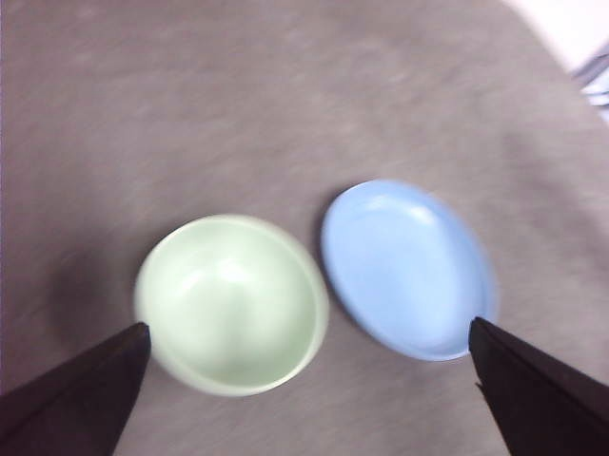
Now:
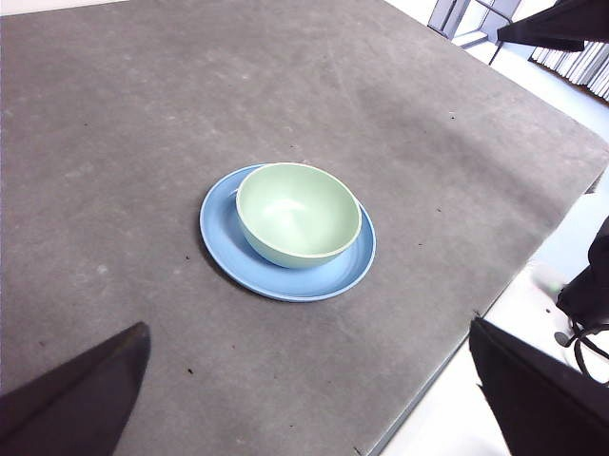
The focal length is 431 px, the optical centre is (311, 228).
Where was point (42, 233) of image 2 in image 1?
[169, 178]
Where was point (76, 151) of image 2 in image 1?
[221, 101]
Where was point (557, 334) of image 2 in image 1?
out of view
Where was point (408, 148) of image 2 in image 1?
[538, 215]
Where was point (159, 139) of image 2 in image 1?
[300, 116]
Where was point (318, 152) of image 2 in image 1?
[448, 186]
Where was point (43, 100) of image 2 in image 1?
[203, 35]
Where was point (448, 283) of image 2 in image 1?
hidden
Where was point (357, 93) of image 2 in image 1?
[501, 135]
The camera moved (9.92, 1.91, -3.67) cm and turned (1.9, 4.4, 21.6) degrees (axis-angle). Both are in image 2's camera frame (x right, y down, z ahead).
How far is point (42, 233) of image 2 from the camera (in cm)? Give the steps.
In image 1: (169, 178)
Lens distortion: small
Without the rotation = (169, 178) rotated by (-1.9, -4.4, -21.6) degrees = (126, 254)
Shift in x = 126 − 42 = 84 px
Pixels from centre = 126 − 311 = -185 px
Depth = (focal length × move right − pixels from centre × move ahead) / shift = (431 × 9.92 − (-185) × (-3.67)) / 84 = (4275.52 − 678.95) / 84 = 3596.57 / 84 = 42.8 cm
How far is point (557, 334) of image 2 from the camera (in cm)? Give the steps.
In image 1: out of view, so can't triangulate
Estimated depth ≈ 50.4 cm
